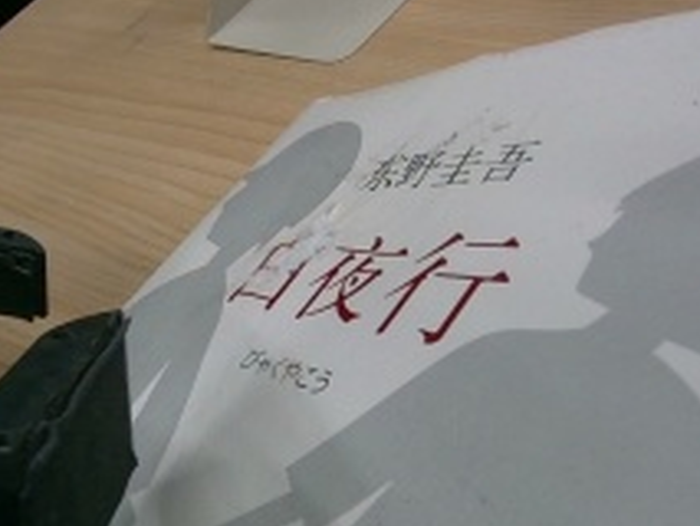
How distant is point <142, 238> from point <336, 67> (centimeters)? 9.9
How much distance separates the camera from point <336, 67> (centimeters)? 28.0
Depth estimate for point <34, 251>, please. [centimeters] 17.9
